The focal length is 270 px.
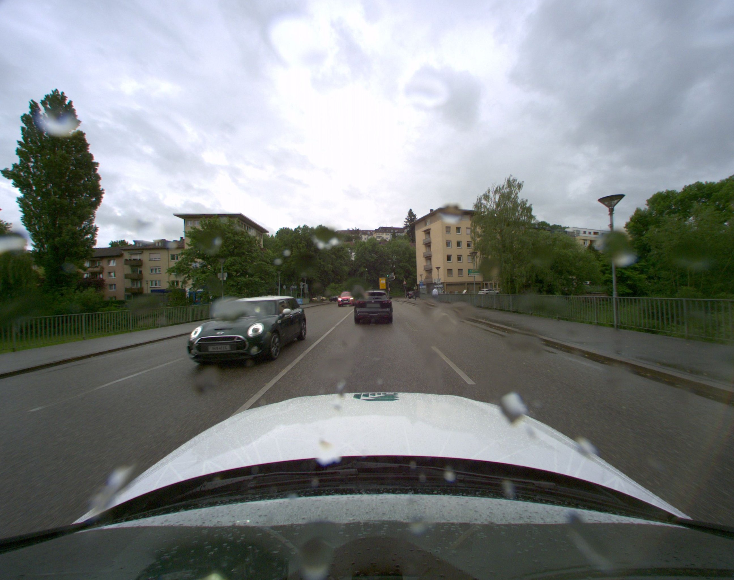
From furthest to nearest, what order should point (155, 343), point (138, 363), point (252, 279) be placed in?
point (252, 279) → point (155, 343) → point (138, 363)

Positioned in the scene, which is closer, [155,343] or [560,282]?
[155,343]

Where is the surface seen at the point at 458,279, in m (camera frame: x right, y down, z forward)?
(17.61, -1.70, 55.85)

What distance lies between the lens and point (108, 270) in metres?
58.6

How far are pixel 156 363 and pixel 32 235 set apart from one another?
5879 centimetres

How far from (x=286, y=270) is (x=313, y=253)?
602 cm

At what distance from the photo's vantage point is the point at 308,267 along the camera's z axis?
6137 cm

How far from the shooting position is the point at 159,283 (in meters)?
58.2

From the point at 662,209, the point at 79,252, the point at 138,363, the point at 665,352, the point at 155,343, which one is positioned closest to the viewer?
the point at 665,352

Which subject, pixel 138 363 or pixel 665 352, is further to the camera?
pixel 138 363

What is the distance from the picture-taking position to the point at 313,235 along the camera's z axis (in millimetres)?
55927

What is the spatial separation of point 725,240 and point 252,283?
59739 mm

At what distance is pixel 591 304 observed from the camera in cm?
999

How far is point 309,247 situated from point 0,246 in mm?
41943

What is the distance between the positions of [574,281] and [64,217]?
276 feet

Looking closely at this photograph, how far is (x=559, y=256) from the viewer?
4572 centimetres

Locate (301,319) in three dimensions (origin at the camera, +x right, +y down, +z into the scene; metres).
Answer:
(-2.25, 0.97, 8.75)

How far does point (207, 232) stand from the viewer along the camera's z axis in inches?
1541

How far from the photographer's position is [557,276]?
43.2 meters

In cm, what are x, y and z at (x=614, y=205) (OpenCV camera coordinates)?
(817, -276, 925)

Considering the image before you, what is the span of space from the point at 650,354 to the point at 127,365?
11.4 meters

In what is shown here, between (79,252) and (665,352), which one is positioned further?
(79,252)

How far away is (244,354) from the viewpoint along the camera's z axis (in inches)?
241
